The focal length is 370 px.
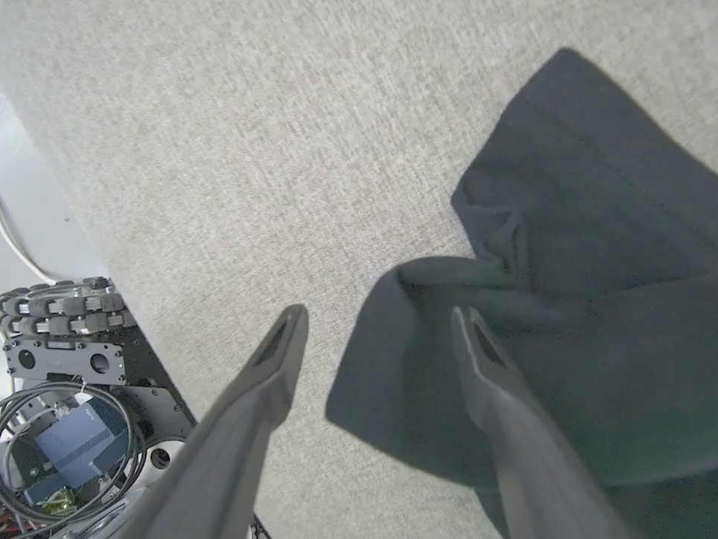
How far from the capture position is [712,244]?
0.101m

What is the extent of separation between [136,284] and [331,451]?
0.412 feet

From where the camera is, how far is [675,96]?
11.4 centimetres

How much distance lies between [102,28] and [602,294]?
224mm

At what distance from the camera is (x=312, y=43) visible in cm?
13.6

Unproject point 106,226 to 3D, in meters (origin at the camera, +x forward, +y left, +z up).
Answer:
(0.186, 0.124, 0.021)

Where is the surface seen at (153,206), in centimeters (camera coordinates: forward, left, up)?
(17.1, 9.3, 2.9)

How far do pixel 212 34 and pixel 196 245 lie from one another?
8.6 cm

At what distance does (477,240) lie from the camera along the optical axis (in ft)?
0.409

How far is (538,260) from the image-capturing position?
4.56 inches

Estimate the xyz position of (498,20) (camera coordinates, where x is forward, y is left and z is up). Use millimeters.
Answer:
(121, -47, 85)

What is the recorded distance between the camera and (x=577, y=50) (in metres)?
0.117

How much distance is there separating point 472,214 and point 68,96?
7.57 inches

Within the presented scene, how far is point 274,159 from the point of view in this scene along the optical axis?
0.147m

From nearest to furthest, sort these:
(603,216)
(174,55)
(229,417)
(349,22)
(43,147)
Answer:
(229,417), (603,216), (349,22), (174,55), (43,147)

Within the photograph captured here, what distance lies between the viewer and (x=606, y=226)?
10.7 cm

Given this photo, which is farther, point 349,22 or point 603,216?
point 349,22

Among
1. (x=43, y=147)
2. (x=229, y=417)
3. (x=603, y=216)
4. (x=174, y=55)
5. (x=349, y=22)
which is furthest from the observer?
(x=43, y=147)

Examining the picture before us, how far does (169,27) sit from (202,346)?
13.9 cm

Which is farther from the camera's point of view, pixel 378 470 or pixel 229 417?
pixel 378 470

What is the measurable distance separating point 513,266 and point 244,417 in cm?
8.9

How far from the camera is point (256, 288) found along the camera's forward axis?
0.162 m

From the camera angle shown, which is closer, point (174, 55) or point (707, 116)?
point (707, 116)
